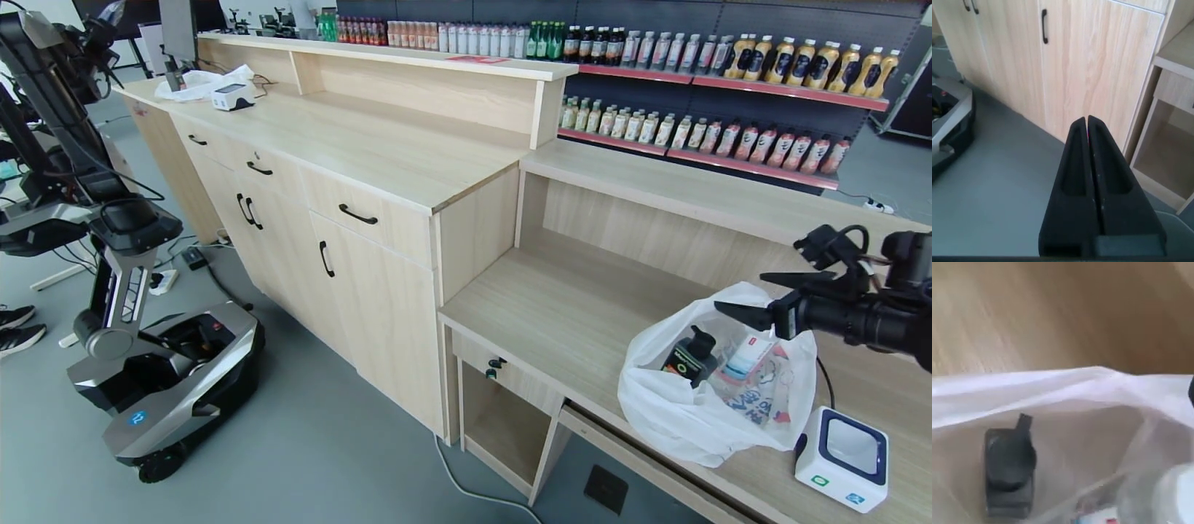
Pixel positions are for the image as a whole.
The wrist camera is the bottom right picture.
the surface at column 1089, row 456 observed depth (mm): 348
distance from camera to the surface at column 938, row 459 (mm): 316
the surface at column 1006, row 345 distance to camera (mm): 376
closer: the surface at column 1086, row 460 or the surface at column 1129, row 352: surface at column 1086, row 460
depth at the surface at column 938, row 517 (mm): 297
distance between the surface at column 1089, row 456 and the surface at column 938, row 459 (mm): 148
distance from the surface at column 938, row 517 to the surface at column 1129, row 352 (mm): 267
